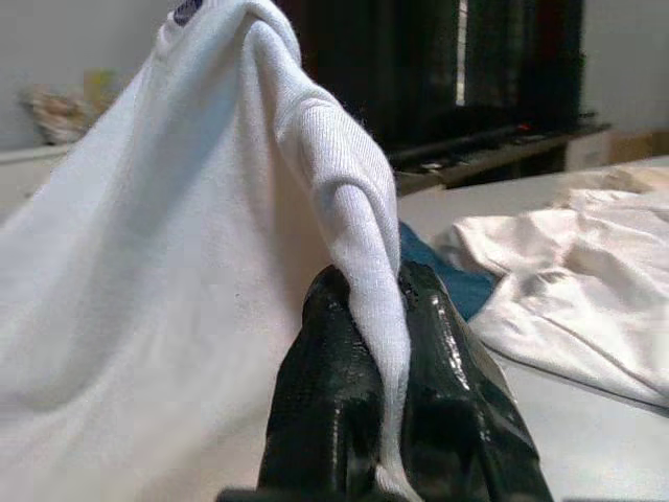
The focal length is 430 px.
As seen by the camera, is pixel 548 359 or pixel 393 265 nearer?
pixel 393 265

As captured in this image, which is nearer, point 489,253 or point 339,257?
point 339,257

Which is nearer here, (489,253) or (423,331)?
(423,331)

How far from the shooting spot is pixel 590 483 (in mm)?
202

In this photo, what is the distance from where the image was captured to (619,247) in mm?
422

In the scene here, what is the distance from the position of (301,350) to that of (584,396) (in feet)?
0.849

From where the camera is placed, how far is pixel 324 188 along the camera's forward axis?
0.072 meters

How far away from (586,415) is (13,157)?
0.983m

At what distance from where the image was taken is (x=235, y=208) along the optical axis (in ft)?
0.405

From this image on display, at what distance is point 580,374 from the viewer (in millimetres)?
268

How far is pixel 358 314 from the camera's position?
65mm

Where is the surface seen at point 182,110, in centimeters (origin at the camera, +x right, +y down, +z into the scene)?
(-4.6, -4.2, 12.5)

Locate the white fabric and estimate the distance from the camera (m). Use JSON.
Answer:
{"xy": [356, 229], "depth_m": 0.069}

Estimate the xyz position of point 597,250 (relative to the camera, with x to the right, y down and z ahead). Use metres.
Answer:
(0.220, -0.001, 0.360)

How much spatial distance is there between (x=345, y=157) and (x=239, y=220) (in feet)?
0.195

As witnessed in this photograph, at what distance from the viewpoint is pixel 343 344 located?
0.062 metres

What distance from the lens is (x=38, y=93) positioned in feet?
3.478

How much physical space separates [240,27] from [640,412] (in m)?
0.279
